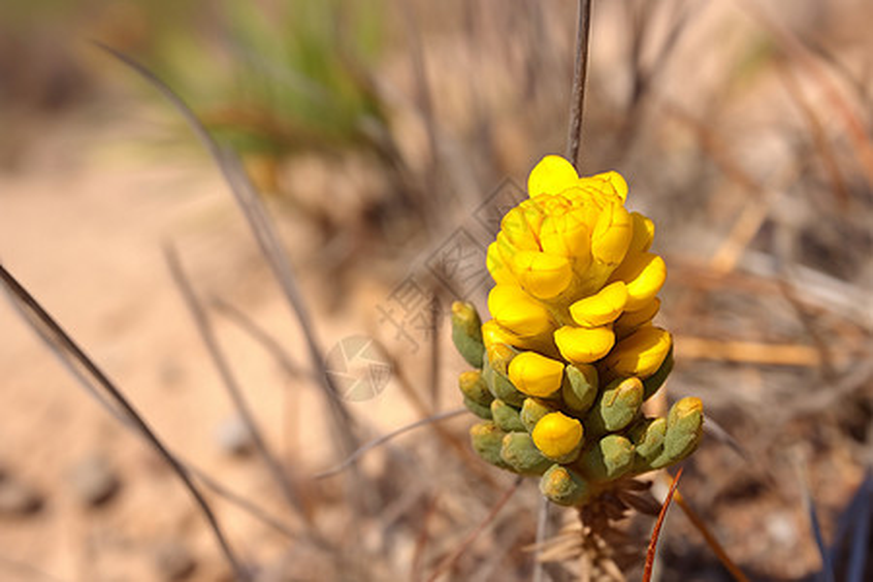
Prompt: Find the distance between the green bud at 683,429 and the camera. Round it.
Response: 19 cm or so.

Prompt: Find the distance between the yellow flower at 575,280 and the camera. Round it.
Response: 19 cm or so.

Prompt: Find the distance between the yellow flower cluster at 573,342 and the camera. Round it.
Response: 19 cm or so.

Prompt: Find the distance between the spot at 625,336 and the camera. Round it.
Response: 20 cm or so.

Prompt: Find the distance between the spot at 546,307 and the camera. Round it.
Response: 19 cm or so.

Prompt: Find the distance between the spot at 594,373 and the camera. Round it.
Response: 19 cm or so.

